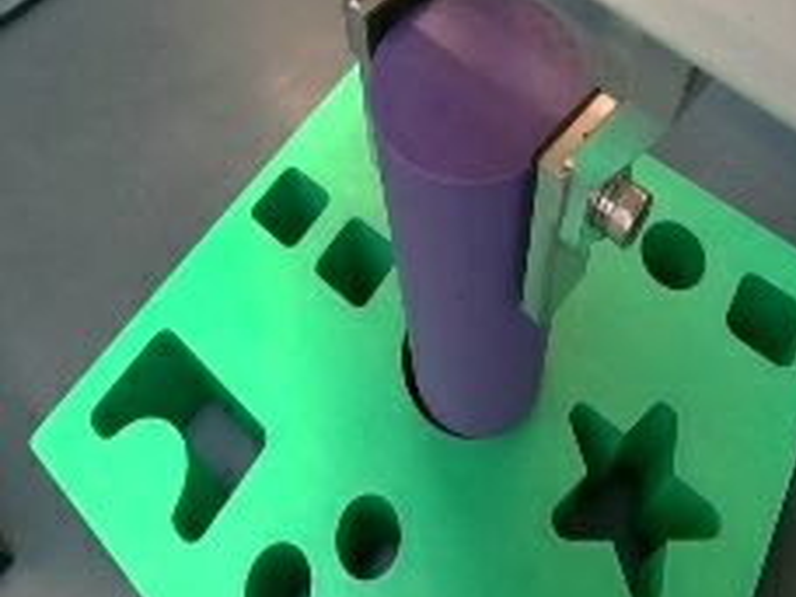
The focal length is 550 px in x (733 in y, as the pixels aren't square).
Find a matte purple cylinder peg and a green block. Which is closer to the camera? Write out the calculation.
Matte purple cylinder peg: at (466, 89), depth ≈ 12.4 cm
Green block: at (340, 539), depth ≈ 19.3 cm
Comparison: 12.4 < 19.3
Closer: matte purple cylinder peg
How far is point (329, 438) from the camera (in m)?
0.201
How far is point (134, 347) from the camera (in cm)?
21.9
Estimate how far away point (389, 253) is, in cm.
24.2
